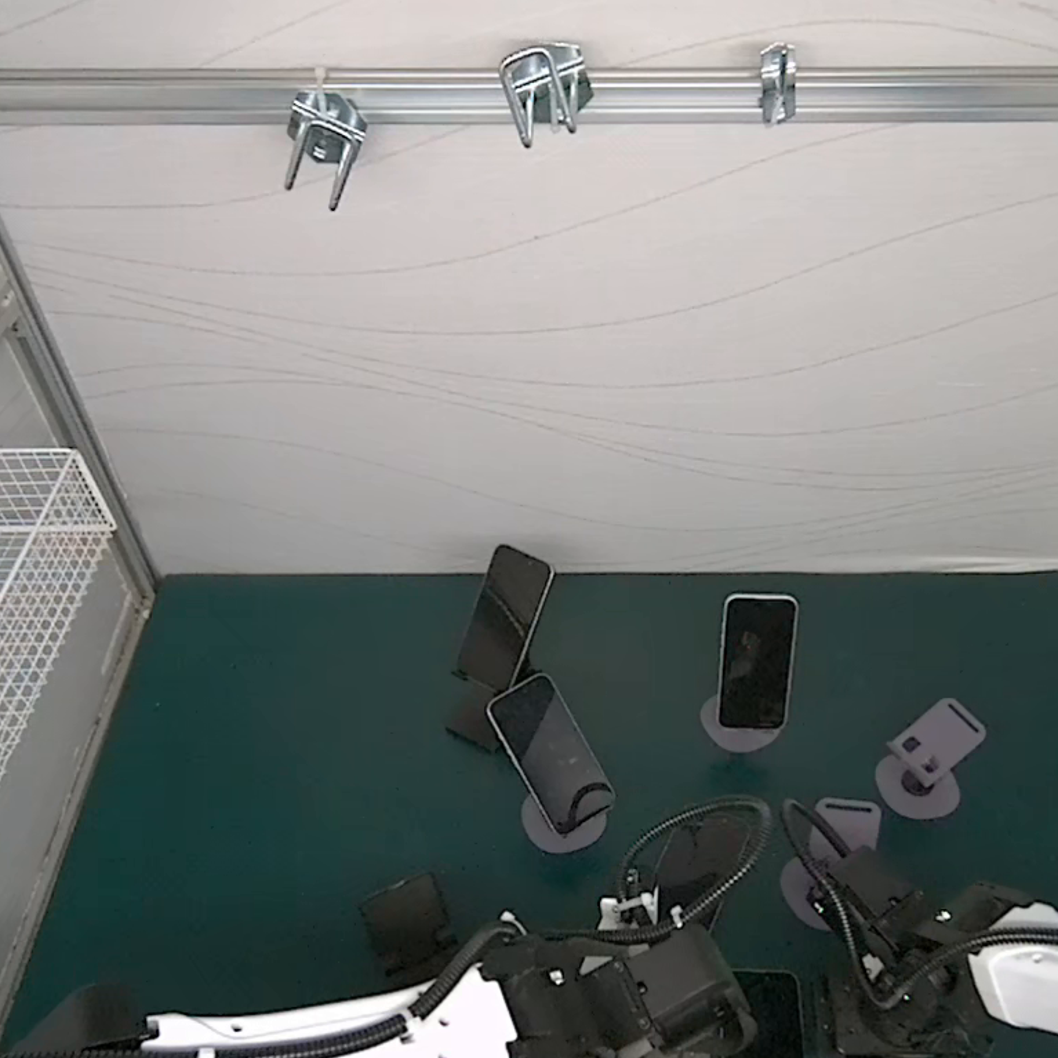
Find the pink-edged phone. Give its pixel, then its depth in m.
(680, 858), 0.990 m
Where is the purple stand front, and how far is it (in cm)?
(919, 778), 99.6 cm
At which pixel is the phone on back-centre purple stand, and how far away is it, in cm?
(533, 717), 94.9 cm
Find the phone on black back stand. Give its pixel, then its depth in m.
(483, 657), 1.060 m
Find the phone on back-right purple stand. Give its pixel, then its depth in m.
(757, 668), 1.024 m
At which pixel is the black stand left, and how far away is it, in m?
(403, 917), 0.843 m
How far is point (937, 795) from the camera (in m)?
1.04
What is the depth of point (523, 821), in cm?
102.3
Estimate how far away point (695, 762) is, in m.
1.11
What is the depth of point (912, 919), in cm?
71.3
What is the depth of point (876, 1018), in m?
0.76
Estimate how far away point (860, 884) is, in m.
0.72
